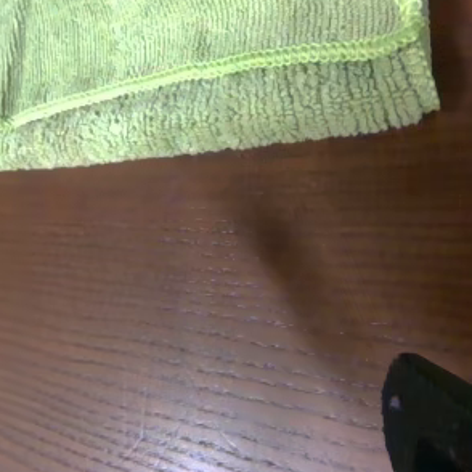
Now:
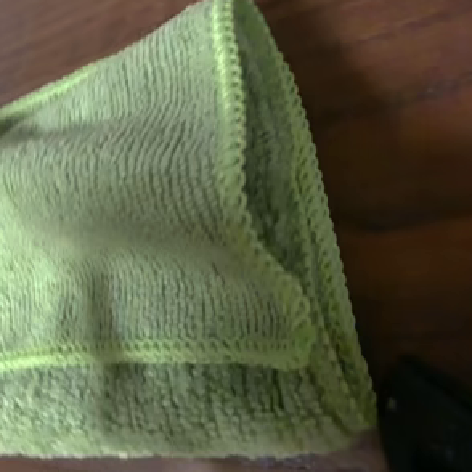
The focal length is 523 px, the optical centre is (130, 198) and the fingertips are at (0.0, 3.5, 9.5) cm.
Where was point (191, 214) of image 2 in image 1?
out of view
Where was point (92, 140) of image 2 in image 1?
out of view
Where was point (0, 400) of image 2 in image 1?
[129, 114]
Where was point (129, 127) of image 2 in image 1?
out of view
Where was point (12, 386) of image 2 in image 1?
[139, 104]
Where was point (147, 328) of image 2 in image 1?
[278, 40]
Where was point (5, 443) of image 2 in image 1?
[131, 144]
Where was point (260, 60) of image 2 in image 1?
out of view
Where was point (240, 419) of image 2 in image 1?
[341, 99]
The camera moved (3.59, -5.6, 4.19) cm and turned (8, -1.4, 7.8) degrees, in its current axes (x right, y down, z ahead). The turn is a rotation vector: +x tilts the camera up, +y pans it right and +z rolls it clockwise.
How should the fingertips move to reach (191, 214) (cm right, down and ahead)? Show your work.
Same point in image 1: out of view, so can't triangulate
Depth by eye ≈ 9.6 cm
Right of the camera = (x − centre x) × depth ÷ focal length = (191 − 130) × 9.6 ÷ 523 = 1.1 cm
Down from the camera = (y − centre y) × depth ÷ focal length = (214 − 198) × 9.6 ÷ 523 = 0.3 cm
From the fingertips = (right, down, depth) − fingertips = (1.1, 0.3, 9.6) − (0.0, 3.5, 9.5) = (1.1, -3.2, 0.1) cm
Between the fingers? no
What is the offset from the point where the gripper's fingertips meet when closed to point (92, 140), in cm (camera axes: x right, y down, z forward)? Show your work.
Same point in image 1: out of view, so can't triangulate
Depth by eye ≈ 11.1 cm
Right of the camera = (x − centre x) × depth ÷ focal length = (92 − 130) × 11.1 ÷ 523 = -0.8 cm
Down from the camera = (y − centre y) × depth ÷ focal length = (140 − 198) × 11.1 ÷ 523 = -1.2 cm
From the fingertips = (right, down, depth) − fingertips = (-0.8, -1.2, 11.1) − (0.0, 3.5, 9.5) = (-0.8, -4.7, 1.6) cm
Between the fingers? no
